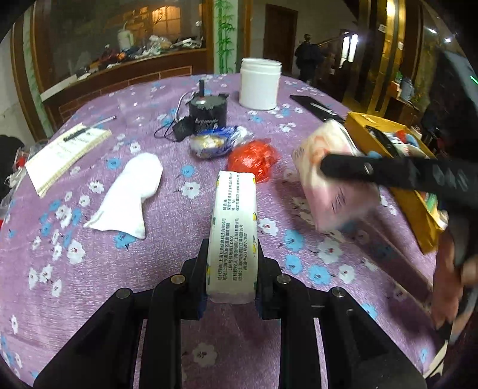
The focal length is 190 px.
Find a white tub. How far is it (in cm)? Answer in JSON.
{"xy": [259, 84], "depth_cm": 30.1}
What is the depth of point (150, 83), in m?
0.49
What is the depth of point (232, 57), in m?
1.02
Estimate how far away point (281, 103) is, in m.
0.38
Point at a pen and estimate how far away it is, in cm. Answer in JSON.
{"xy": [76, 134], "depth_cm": 28.5}
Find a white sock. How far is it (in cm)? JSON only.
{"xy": [128, 191], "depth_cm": 15.5}
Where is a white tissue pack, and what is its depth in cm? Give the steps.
Pixel: (234, 233)
Edges: (209, 235), (257, 239)
Size in pixels = √((257 − 209)² + (239 − 235)²) = 48 px
Physical size ≈ 2.5 cm
Distance from the camera = focal length × physical size / size in pixels = 190 × 2.5 / 48 = 9.9 cm
